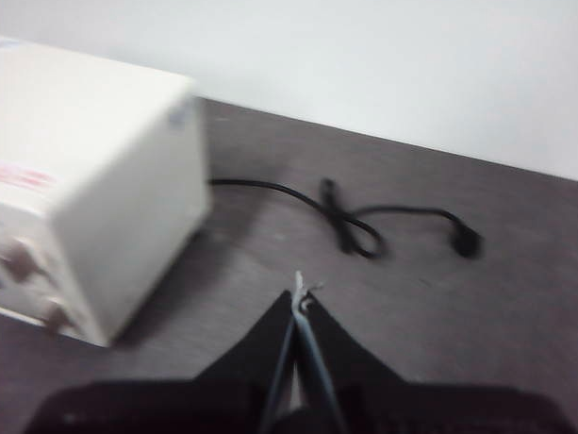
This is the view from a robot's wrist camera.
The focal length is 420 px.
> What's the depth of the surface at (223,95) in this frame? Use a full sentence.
In this image, the depth of the surface at (223,95) is roughly 76.1 cm.
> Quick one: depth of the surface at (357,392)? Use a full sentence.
From the look of it, the surface at (357,392) is 6.1 cm from the camera.
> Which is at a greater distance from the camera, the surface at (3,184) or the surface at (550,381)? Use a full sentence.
Between the surface at (3,184) and the surface at (550,381), the object deeper in the scene is the surface at (550,381).
